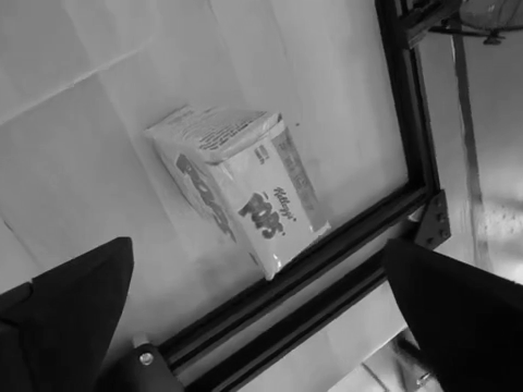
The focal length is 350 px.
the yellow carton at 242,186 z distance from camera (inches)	6
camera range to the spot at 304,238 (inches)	7
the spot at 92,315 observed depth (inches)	3
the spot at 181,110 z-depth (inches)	10
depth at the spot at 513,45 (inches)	70
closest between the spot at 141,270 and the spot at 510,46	spot at 141,270
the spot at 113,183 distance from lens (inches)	10
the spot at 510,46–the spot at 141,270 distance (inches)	83
